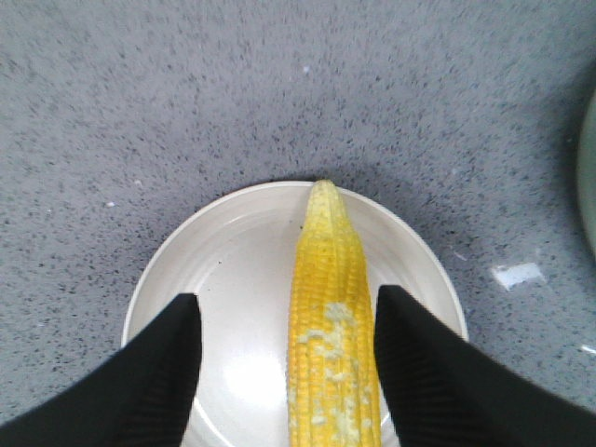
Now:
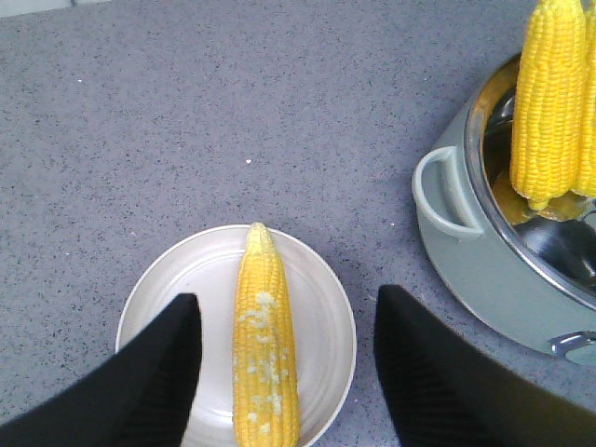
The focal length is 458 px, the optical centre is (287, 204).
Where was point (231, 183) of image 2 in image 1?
[280, 106]
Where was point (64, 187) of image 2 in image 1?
[34, 107]
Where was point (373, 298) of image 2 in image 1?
[490, 291]
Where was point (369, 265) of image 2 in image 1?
[486, 242]
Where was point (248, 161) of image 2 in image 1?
[305, 69]
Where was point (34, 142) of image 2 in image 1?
out of view
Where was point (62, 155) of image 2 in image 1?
[28, 56]
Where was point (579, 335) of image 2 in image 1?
out of view
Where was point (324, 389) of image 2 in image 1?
hidden
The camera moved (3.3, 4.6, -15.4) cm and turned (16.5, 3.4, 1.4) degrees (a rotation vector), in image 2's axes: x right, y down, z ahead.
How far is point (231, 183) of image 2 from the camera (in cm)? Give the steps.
In image 1: (280, 106)
Lens distortion: small
Without the rotation = (280, 106) rotated by (-16.5, -3.4, -1.4) degrees = (252, 240)
Shift in y = 240 − 183 = 57 px
Pixels from centre = 240 − 204 = 36 px
Depth = (focal length × move down − pixels from centre × move ahead) ÷ shift = (458 × 4.6 − 36 × (-15.4)) ÷ 57 = (2106.8 − (-554.4)) ÷ 57 = 2661.2 ÷ 57 = 46.7 cm
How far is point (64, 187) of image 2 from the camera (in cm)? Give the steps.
In image 1: (34, 107)
Lens distortion: small
Without the rotation = (34, 107) rotated by (-16.5, -3.4, -1.4) degrees = (1, 246)
Shift in x = 1 − 64 = -63 px
Pixels from centre = 1 − 287 = -286 px
Depth = (focal length × move right − pixels from centre × move ahead) ÷ shift = (458 × 3.3 − (-286) × (-15.4)) ÷ (-63) = (1511.4 − 4404.4) ÷ (-63) = -2893 ÷ (-63) = 45.9 cm
